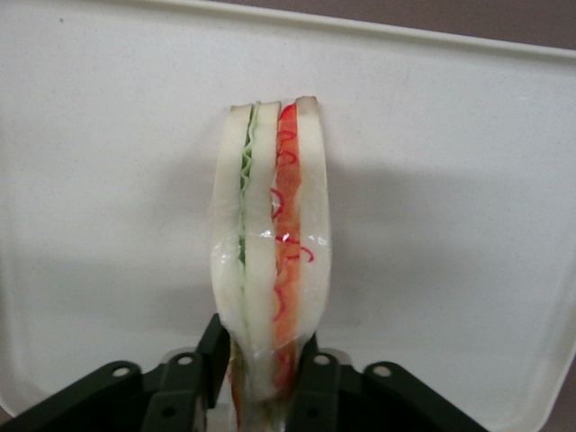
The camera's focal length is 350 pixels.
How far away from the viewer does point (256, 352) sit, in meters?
0.124 meters.
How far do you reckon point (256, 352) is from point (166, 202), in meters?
roughly 0.112 meters
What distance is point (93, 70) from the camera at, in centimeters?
Approximately 17.8 centimeters.
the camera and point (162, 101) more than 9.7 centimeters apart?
yes
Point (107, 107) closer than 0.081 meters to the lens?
no
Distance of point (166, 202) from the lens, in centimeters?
The depth is 20.0 centimeters.
